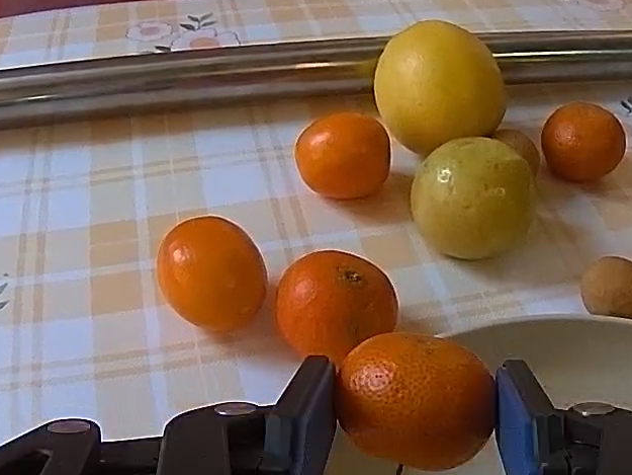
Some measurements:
(1) When painting this scene from back to front, would the big lemon seen at (x=472, y=199) be painted before the orange seen at (x=416, y=399)?
A) no B) yes
Solution: B
(2) If the camera may only move in a straight line, which of the big lemon seen at (x=472, y=199) or the orange seen at (x=416, y=399) is the longer trip to bump?
A) the orange B) the big lemon
Solution: B
